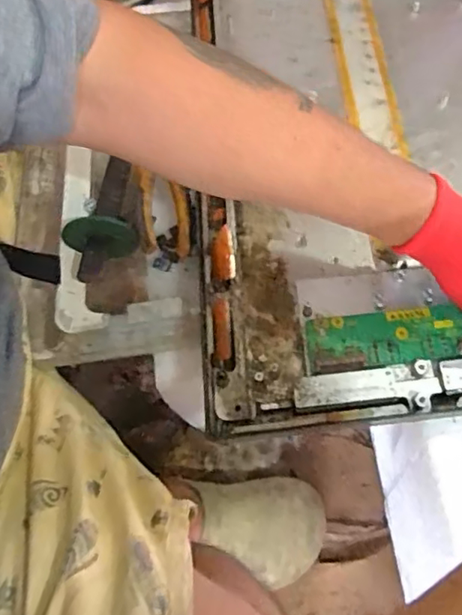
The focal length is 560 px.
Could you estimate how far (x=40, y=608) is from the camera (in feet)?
1.104

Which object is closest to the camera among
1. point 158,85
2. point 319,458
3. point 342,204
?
point 158,85

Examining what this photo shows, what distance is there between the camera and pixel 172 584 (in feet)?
1.132

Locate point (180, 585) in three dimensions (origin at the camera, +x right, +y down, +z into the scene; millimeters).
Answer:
(-24, 143, 344)

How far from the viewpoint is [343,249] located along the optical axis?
491 mm

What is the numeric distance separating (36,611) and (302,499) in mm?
391

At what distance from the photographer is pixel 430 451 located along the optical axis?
1.503ft

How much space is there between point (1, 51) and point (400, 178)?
0.241m

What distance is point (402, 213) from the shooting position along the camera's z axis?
0.357 meters

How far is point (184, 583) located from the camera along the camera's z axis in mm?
347

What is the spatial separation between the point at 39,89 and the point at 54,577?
0.842ft

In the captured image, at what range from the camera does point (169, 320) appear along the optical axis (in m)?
0.512

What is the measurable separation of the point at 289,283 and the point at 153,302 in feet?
0.404

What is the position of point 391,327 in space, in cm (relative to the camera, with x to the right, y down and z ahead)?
(13.1, 1.4, 45.7)

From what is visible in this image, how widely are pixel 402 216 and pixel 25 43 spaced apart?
24.2cm

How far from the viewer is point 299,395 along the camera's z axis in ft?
1.473

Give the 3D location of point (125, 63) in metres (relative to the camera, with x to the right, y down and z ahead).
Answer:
(-0.058, -0.137, 0.302)

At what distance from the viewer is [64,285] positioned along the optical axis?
1.733 ft

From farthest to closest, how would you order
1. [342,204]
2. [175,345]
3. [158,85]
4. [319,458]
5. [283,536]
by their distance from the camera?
[319,458], [283,536], [175,345], [342,204], [158,85]

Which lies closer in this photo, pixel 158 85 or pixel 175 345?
pixel 158 85

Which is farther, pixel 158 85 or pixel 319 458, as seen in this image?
pixel 319 458

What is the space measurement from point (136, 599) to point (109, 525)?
68 mm
